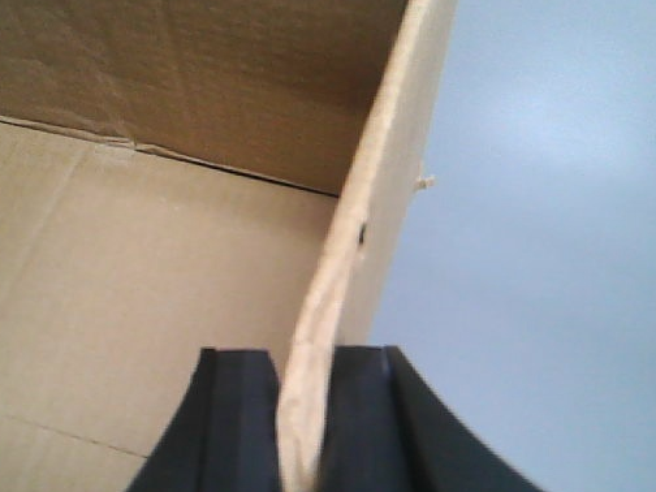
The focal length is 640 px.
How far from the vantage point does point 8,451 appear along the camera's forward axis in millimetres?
286

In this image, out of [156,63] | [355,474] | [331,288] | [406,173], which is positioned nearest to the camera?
[355,474]

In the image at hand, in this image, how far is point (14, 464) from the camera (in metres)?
0.28

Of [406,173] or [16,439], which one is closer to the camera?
[406,173]

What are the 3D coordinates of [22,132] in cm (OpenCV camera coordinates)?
(-17.2, -6.4, 35.3)

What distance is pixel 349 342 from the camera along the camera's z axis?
0.13 meters

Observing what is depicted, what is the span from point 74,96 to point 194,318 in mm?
124

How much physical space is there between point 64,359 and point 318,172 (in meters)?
0.15

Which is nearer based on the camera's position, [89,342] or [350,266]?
[350,266]

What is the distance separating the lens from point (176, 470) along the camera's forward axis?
0.08 meters

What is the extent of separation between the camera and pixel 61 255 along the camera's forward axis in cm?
32.4

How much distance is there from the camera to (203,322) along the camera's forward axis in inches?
12.25

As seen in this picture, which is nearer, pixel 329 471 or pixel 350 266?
pixel 329 471

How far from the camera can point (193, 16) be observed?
0.788 ft

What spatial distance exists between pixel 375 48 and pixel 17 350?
0.716ft

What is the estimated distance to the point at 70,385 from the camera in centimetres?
29.7

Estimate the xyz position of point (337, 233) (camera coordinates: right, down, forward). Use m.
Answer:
(0.002, -0.002, 0.103)

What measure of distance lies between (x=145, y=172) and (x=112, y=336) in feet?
0.30

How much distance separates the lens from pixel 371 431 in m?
0.09

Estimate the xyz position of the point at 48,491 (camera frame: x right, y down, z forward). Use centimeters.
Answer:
(-12.0, 10.6, 27.8)

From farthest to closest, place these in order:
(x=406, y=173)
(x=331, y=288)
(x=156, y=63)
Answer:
(x=156, y=63)
(x=406, y=173)
(x=331, y=288)

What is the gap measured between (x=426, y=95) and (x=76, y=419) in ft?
0.69

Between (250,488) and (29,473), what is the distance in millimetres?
248
